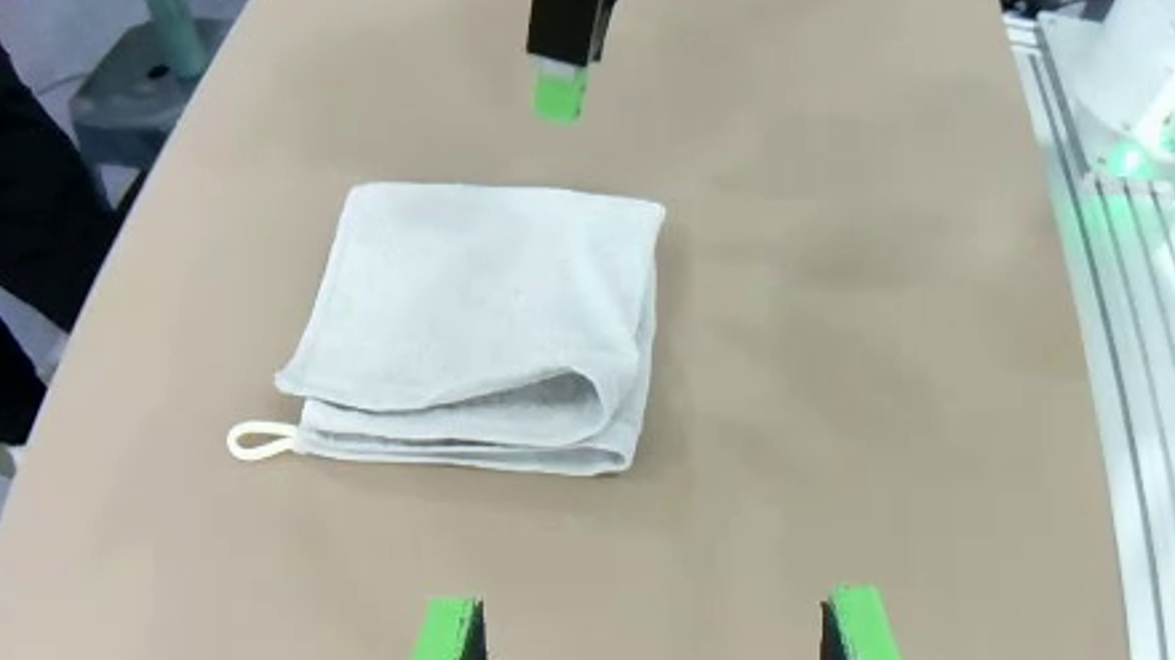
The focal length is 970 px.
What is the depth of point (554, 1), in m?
0.366
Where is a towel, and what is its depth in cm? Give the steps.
Location: (482, 324)
Edges: (311, 319), (652, 336)
Apparent span = √((652 − 311)² + (336 − 319)²) = 341 px
True span ≈ 19.1 cm
Depth = focal length × true span ÷ apparent span = 970 × 19.1 ÷ 341 = 54.3 cm
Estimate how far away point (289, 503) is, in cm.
46.1
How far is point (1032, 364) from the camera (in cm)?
52.5
